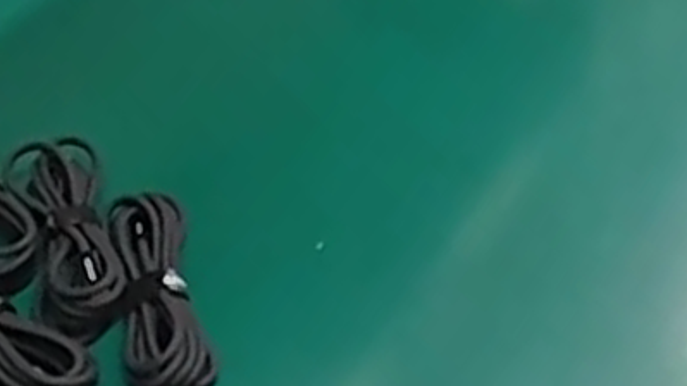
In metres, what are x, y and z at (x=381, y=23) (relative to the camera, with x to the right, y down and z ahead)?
(0.022, -0.100, 0.682)

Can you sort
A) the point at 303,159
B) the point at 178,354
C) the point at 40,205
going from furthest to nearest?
the point at 303,159 > the point at 40,205 > the point at 178,354

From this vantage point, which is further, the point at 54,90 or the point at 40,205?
the point at 54,90

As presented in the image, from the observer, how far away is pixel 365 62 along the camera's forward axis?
65.6 cm

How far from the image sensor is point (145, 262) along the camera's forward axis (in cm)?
50.3

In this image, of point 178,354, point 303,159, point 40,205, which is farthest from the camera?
point 303,159

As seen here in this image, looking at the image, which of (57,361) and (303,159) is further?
(303,159)

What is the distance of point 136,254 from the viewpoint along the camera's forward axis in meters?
0.508

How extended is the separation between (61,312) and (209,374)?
0.227ft

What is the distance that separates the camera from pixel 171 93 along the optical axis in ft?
2.165

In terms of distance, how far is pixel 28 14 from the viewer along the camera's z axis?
26.43 inches

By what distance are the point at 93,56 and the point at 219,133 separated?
8.7 cm

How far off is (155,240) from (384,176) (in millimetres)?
154

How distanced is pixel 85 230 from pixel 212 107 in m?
0.164

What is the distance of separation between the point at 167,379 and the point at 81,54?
268 mm

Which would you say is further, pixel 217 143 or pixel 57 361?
pixel 217 143

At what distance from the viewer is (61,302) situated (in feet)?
1.567

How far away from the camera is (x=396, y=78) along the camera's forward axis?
2.150 ft

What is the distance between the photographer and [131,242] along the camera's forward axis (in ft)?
1.687

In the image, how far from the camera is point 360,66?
2.140 ft

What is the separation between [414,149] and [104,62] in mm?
188

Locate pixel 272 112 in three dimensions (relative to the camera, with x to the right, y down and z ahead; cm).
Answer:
(-3.9, -4.5, 64.5)

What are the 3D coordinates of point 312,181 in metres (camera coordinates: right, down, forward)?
(-0.017, -0.006, 0.636)
